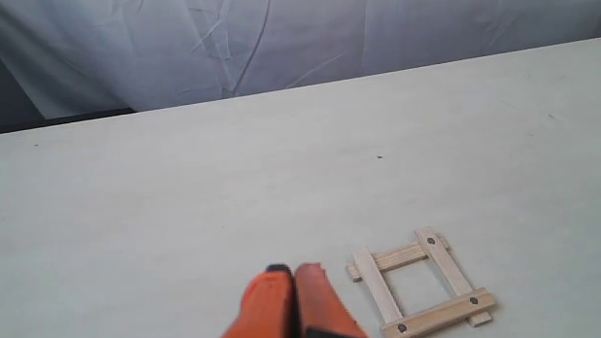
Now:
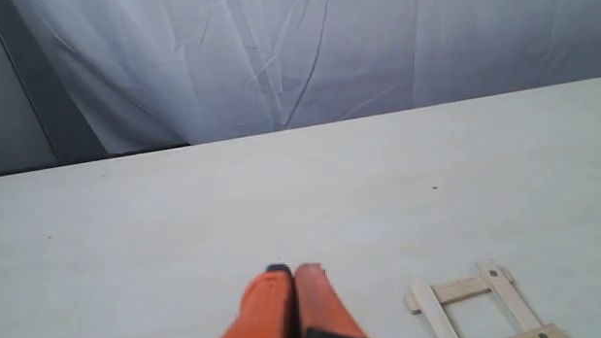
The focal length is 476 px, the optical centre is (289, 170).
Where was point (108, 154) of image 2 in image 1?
[45, 121]
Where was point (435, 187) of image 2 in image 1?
[380, 157]
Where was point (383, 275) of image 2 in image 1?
[326, 244]
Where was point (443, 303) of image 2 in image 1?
[382, 270]
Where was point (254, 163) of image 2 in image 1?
[200, 132]
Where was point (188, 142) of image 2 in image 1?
[131, 107]
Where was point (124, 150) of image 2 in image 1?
[62, 114]
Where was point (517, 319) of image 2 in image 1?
[450, 284]
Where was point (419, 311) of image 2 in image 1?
[361, 278]
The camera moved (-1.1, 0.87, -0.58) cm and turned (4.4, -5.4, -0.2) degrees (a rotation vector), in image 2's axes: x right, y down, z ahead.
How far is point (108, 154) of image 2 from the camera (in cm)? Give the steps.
Same point in image 1: (45, 121)
Lens distortion: small
With the camera's turn undone = (45, 121) rotated by (-4.4, 5.4, 0.2) degrees = (100, 158)
Disparity in x = 100 - 108 = -8 px, too small to triangulate
Depth by eye ≈ 108.8 cm
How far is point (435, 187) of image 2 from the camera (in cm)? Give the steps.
Same point in image 1: (380, 157)
Lens distortion: small
With the camera's turn undone = (380, 157) rotated by (-4.4, 5.4, 0.2) degrees = (428, 194)
Disparity in x = 428 - 435 = -7 px, too small to triangulate
Depth by eye ≈ 60.8 cm
